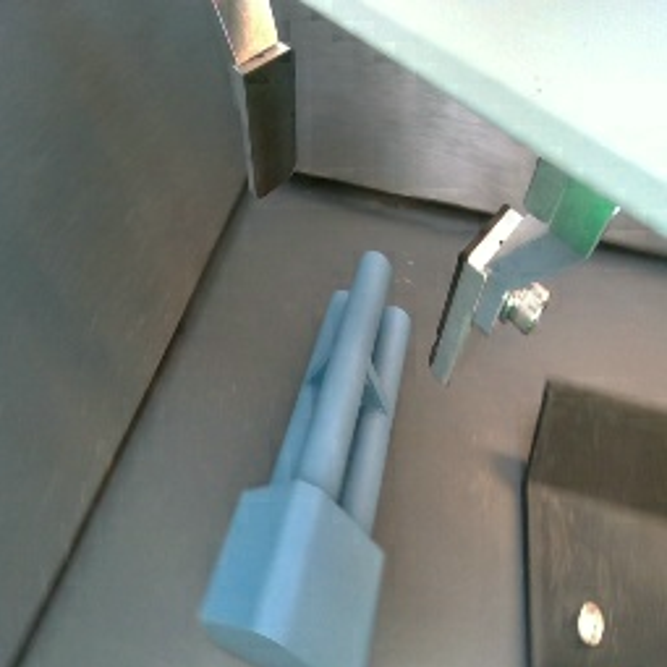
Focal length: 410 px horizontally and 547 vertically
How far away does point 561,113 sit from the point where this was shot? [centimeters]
~6.2 cm
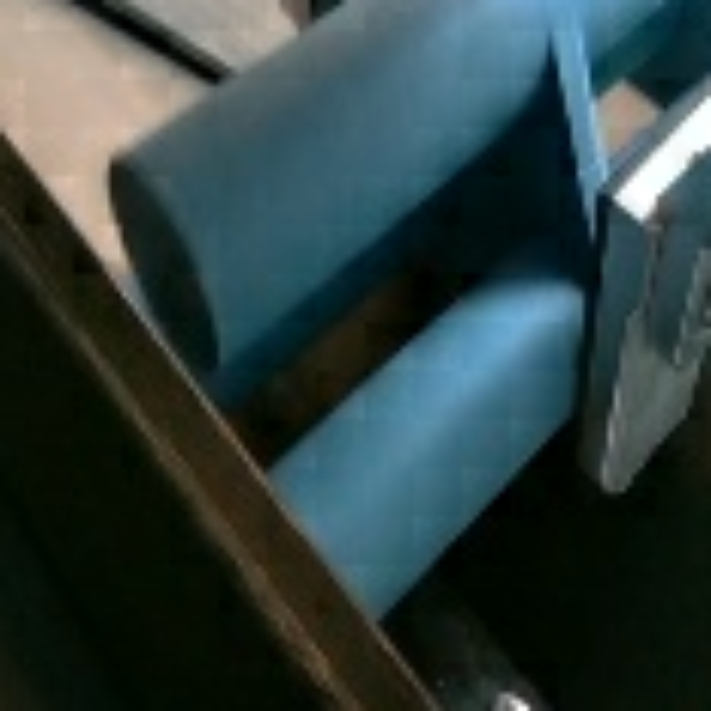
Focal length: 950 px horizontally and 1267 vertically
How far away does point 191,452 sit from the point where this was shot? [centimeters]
~7.4 cm
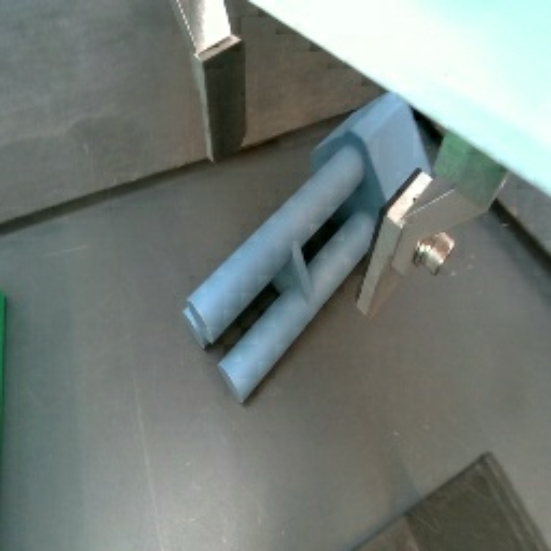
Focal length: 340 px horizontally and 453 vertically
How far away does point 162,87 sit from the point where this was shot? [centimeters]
~23.5 cm
